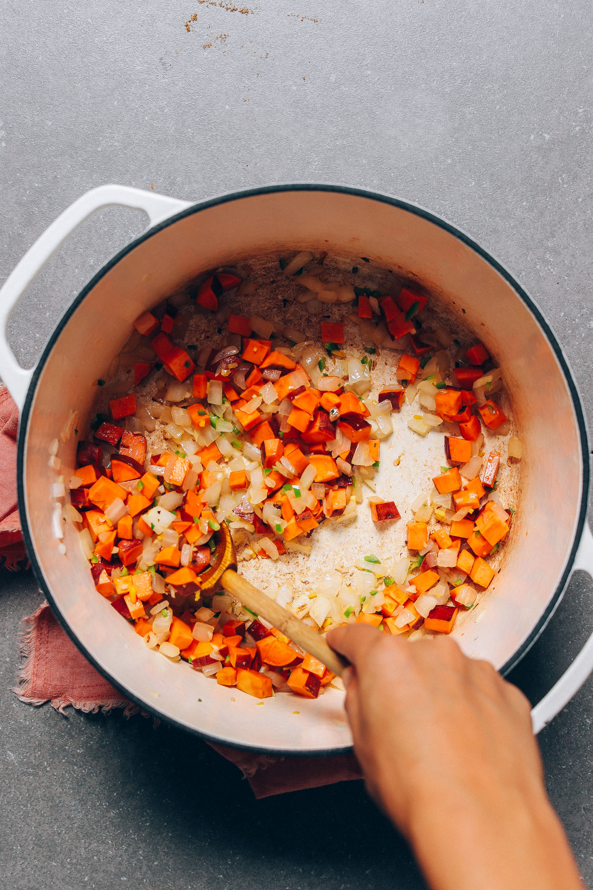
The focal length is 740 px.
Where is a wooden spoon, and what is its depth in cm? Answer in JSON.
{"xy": [262, 602], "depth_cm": 35.9}
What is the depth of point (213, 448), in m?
0.403
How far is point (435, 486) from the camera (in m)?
0.405
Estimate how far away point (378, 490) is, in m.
0.411
